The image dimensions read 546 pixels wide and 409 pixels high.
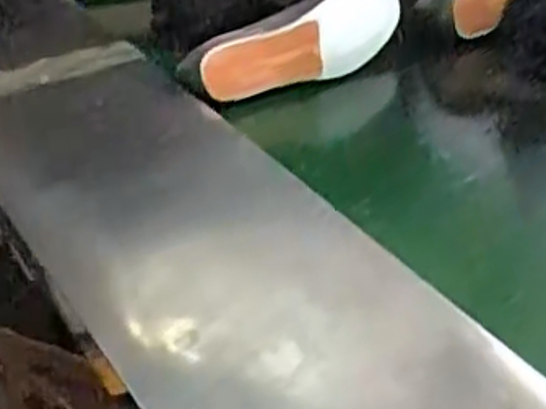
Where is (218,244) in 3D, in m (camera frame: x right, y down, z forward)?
(-0.082, 0.060, 1.410)

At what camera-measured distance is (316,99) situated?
1.045 metres

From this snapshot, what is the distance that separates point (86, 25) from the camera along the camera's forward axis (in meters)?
1.324

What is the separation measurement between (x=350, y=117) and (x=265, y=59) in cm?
15.6

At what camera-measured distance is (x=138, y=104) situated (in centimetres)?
106.5

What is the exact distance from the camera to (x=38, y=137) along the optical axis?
3.382 ft

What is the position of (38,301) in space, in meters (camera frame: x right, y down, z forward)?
(-0.320, 0.132, 1.273)

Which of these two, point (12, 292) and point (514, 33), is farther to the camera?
point (12, 292)

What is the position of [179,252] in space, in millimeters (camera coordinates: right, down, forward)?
(-148, 76, 1471)

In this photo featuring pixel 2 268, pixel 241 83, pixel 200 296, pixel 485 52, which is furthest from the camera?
pixel 200 296

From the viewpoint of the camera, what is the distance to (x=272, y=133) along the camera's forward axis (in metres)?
1.058

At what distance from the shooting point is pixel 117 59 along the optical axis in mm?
1029

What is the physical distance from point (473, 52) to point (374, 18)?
0.123 metres

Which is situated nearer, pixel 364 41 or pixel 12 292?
pixel 364 41

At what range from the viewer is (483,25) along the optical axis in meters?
1.102

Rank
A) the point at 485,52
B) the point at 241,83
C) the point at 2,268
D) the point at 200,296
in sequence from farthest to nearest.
1. the point at 200,296
2. the point at 2,268
3. the point at 485,52
4. the point at 241,83

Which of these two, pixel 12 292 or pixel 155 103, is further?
pixel 12 292

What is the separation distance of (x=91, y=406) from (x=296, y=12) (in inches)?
24.54

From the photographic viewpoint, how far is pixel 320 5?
0.975m

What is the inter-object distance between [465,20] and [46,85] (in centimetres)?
48.3

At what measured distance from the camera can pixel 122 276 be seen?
1.443 m

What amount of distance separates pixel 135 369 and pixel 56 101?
472 millimetres

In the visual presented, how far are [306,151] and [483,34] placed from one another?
250 mm
